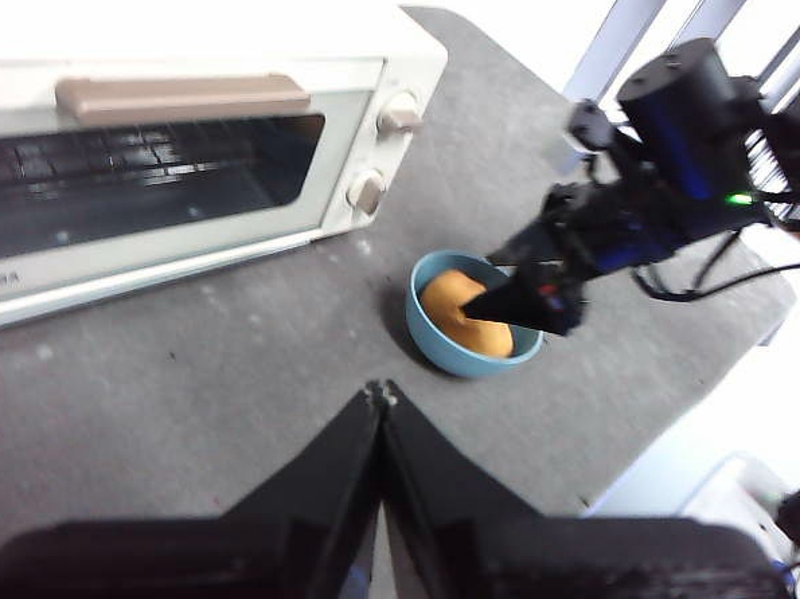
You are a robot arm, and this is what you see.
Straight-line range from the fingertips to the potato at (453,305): 385 mm.
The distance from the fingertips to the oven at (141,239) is 340 mm.
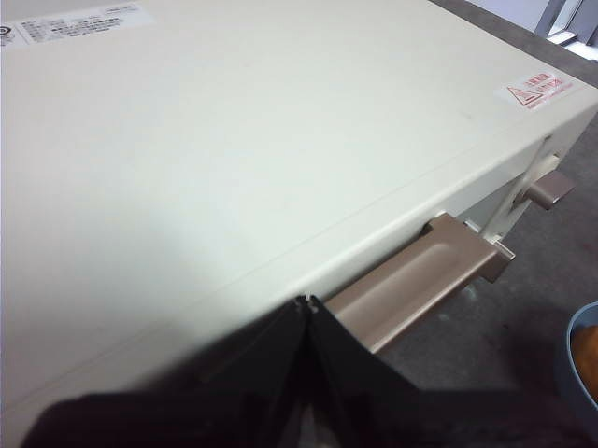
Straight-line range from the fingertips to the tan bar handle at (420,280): 58 mm.
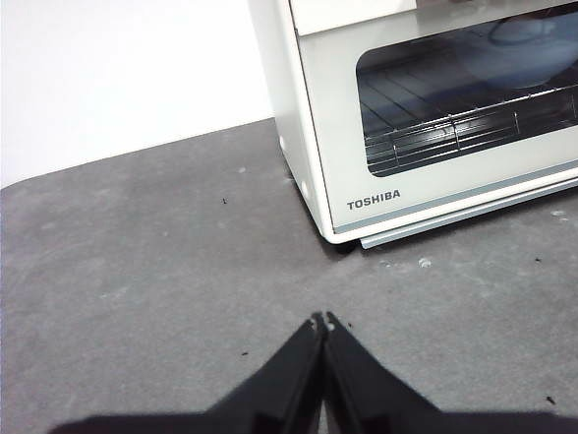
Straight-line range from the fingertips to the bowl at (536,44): 284 mm.
